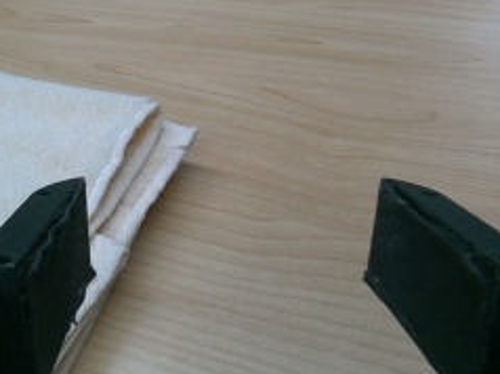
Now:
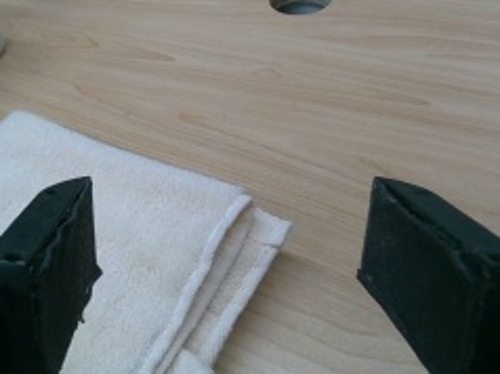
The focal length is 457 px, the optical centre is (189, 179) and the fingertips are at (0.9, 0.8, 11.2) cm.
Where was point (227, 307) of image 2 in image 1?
[139, 200]
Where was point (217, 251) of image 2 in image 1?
[127, 148]
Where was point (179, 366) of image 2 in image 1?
[95, 249]
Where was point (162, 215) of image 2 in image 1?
[76, 126]
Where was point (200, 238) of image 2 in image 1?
[111, 139]
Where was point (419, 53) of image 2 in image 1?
[312, 6]
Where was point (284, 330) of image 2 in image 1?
[195, 225]
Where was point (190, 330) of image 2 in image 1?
[103, 219]
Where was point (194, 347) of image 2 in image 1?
[108, 233]
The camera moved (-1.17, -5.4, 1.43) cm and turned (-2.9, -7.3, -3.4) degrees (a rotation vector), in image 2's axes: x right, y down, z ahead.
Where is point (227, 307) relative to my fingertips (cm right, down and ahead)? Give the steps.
In image 1: (139, 200)
Lens distortion: small
Corrected for the turn = (139, 200) rotated by (2.9, 7.3, 3.4) degrees = (197, 176)
Parallax in y = 176 - 307 = -131 px
Pixels from centre = 176 - 179 = -3 px
Depth = (focal length * move down - pixels from centre * move ahead) / parallax = (457 * (-5.4) - (-3) * 1.43) / (-131) = (-2467.8 - (-4.29)) / (-131) = -2463.51 / (-131) = 18.8 cm
Right of the camera = (x - centre x) * depth / focal length = (227 - 189) * 18.8 / 457 = 1.6 cm
Down from the camera = (y - centre y) * depth / focal length = (307 - 179) * 18.8 / 457 = 5.3 cm
From the fingertips = (right, down, depth) - fingertips = (1.6, 5.3, 18.8) - (0.9, 0.8, 11.2) = (0.7, 4.5, 7.6) cm
Between the fingers? no
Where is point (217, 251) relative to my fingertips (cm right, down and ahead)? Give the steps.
In image 1: (127, 148)
Lens distortion: small
Corrected for the turn = (127, 148) rotated by (2.9, 7.3, 3.4) degrees = (188, 123)
Parallax in y = 123 - 251 = -128 px
Pixels from centre = 123 - 179 = -56 px
Depth = (focal length * move down - pixels from centre * move ahead) / parallax = (457 * (-5.4) - (-56) * 1.43) / (-128) = (-2467.8 - (-80.08)) / (-128) = -2387.72 / (-128) = 18.7 cm
Right of the camera = (x - centre x) * depth / focal length = (217 - 189) * 18.7 / 457 = 1.1 cm
Down from the camera = (y - centre y) * depth / focal length = (251 - 179) * 18.7 / 457 = 2.9 cm
From the fingertips = (right, down, depth) - fingertips = (1.1, 2.9, 18.7) - (0.9, 0.8, 11.2) = (0.2, 2.1, 7.5) cm
Between the fingers? no
